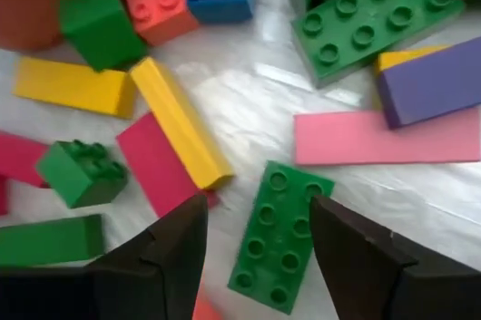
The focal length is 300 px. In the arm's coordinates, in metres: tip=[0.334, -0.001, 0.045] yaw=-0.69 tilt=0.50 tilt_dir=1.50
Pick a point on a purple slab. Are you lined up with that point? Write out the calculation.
Purple slab: pixel (468, 74)
Going straight down, the gripper lands at: (275, 200)
Gap right in the image: about 0.075 m
Gap up in the image: about 0.050 m
Image right, in the arm's axes = (cos(yaw), sin(yaw)) = (cos(-0.69), sin(-0.69)) = (0.771, -0.637)
Image up, in the arm's axes = (-sin(yaw), cos(yaw)) = (0.637, 0.771)
Move = gap right * image right + gap up * image up = 0.075 * (0.771, -0.637) + 0.050 * (0.637, 0.771) = (0.090, -0.009) m
New position = tip + move = (0.334, -0.001) + (0.090, -0.009) = (0.424, -0.010) m
Distance to move = sqrt(0.090^2 + (-0.009)^2) = 0.090 m
Lined up (within 0.02 m)? 0.090 >= 0.02, so no
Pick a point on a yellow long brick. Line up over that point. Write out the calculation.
Yellow long brick: pixel (204, 161)
Going straight down, the gripper lands at: (275, 200)
Gap right in the image: about -0.033 m
Gap up in the image: about 0.018 m
Image right, in the arm's axes = (cos(yaw), sin(yaw)) = (cos(-0.69), sin(-0.69)) = (0.771, -0.637)
Image up, in the arm's axes = (-sin(yaw), cos(yaw)) = (0.637, 0.771)
Move = gap right * image right + gap up * image up = -0.033 * (0.771, -0.637) + 0.018 * (0.637, 0.771) = (-0.014, 0.035) m
New position = tip + move = (0.334, -0.001) + (-0.014, 0.035) = (0.320, 0.034) m
Distance to move = sqrt((-0.014)^2 + 0.035^2) = 0.038 m
Lined up to begin with (within 0.02 m)? 0.038 >= 0.02, so no
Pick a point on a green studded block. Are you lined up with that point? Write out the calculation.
Green studded block: pixel (85, 178)
Going straight down, the gripper lands at: (275, 200)
Gap right in the image: about -0.093 m
Gap up in the image: about 0.010 m
Image right, in the arm's axes = (cos(yaw), sin(yaw)) = (cos(-0.69), sin(-0.69)) = (0.771, -0.637)
Image up, in the arm's axes = (-sin(yaw), cos(yaw)) = (0.637, 0.771)
Move = gap right * image right + gap up * image up = -0.093 * (0.771, -0.637) + 0.010 * (0.637, 0.771) = (-0.065, 0.067) m
New position = tip + move = (0.334, -0.001) + (-0.065, 0.067) = (0.269, 0.066) m
Distance to move = sqrt((-0.065)^2 + 0.067^2) = 0.093 m
Lined up (within 0.02 m)? 0.093 >= 0.02, so no
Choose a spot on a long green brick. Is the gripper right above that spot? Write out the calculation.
Long green brick: pixel (267, 275)
Going straight down, the gripper lands at: (275, 200)
Gap right in the image: about -0.004 m
Gap up in the image: about -0.034 m
Image right, in the arm's axes = (cos(yaw), sin(yaw)) = (cos(-0.69), sin(-0.69)) = (0.771, -0.637)
Image up, in the arm's axes = (-sin(yaw), cos(yaw)) = (0.637, 0.771)
Move = gap right * image right + gap up * image up = -0.004 * (0.771, -0.637) + (-0.034) * (0.637, 0.771) = (-0.025, -0.024) m
New position = tip + move = (0.334, -0.001) + (-0.025, -0.024) = (0.309, -0.025) m
Distance to move = sqrt((-0.025)^2 + (-0.024)^2) = 0.035 m
Lined up (within 0.02 m)? 0.035 >= 0.02, so no
